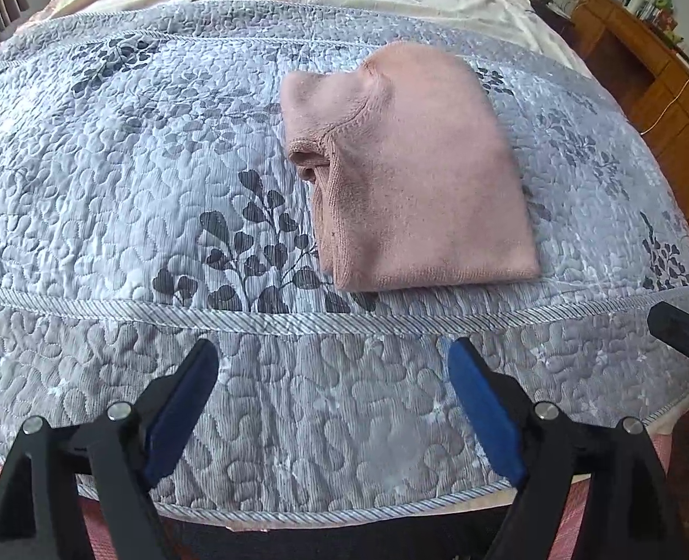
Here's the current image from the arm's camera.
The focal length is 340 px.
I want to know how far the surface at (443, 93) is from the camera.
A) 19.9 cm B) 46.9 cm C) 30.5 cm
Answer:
C)
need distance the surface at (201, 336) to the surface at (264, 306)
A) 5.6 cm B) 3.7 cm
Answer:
A)
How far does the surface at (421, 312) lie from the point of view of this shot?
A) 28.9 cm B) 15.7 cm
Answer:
A)
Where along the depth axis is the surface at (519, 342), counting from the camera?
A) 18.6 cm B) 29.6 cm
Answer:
B)
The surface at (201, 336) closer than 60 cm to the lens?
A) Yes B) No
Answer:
A)
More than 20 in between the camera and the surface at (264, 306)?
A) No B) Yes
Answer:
A)
